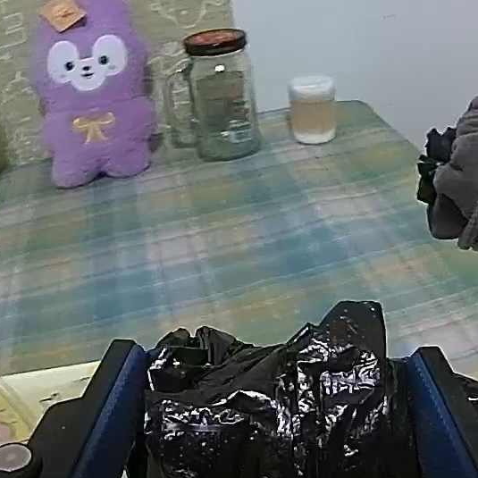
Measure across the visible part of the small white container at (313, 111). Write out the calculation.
Physical size ~ 8.3 cm
Opposite edges: (311, 75), (313, 145)
Size in pixels = sqrt((313 - 311)**2 + (145 - 75)**2) = 70 px
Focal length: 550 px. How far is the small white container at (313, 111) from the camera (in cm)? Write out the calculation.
Distance = focal length * physical size / size in pixels = 550 * 8.3 / 70 = 65.2 cm
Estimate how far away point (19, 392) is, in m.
0.240
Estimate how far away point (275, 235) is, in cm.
50.0
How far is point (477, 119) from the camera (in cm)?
13.0
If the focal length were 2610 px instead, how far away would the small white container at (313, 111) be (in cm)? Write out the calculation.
Distance = focal length * physical size / size in pixels = 2610 * 8.3 / 70 = 309.5 cm
